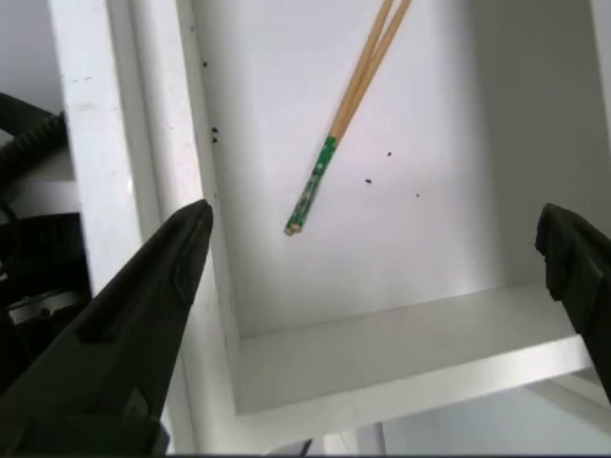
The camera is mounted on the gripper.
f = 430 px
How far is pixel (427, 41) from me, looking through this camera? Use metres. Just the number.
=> 0.306
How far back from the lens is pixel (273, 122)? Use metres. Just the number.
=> 0.314
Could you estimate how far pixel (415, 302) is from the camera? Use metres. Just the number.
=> 0.317
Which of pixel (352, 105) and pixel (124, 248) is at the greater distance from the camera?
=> pixel (352, 105)
